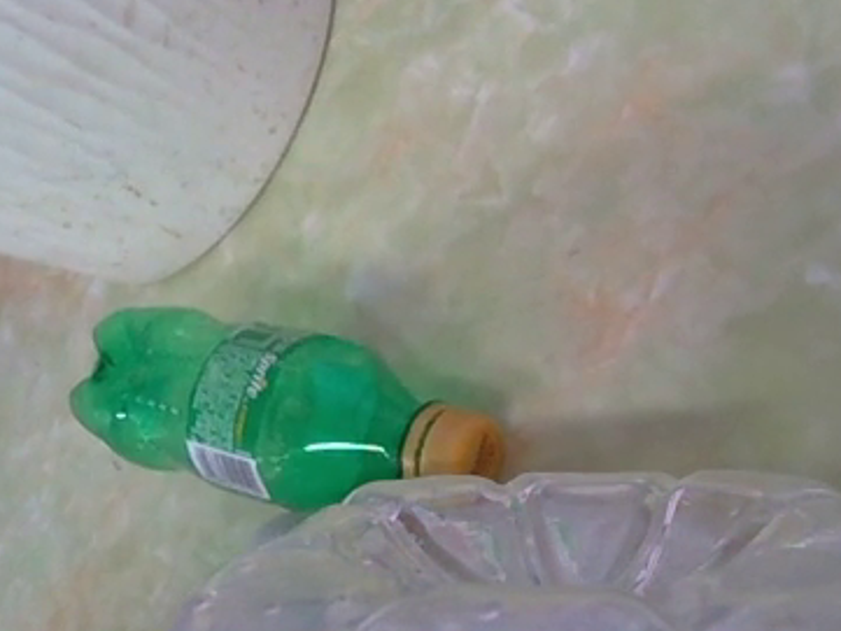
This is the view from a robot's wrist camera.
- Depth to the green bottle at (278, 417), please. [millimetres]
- 283 millimetres
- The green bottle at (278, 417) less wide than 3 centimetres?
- No
